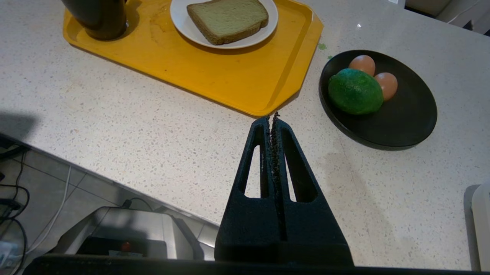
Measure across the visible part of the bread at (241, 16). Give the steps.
Actual span ≈ 13.4 cm
Edge pixels: (197, 26), (266, 12)
Apparent span = √((266 − 197)² + (26 − 12)²) = 70 px
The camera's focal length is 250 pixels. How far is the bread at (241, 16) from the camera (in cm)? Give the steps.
Depth = focal length × actual span / apparent span = 250 × 13.4 / 70 = 47.9 cm
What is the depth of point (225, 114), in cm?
38.2
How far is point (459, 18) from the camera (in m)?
1.490
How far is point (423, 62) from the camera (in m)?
0.481
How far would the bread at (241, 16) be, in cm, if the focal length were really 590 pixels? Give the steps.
Depth = focal length × actual span / apparent span = 590 × 13.4 / 70 = 112.9 cm
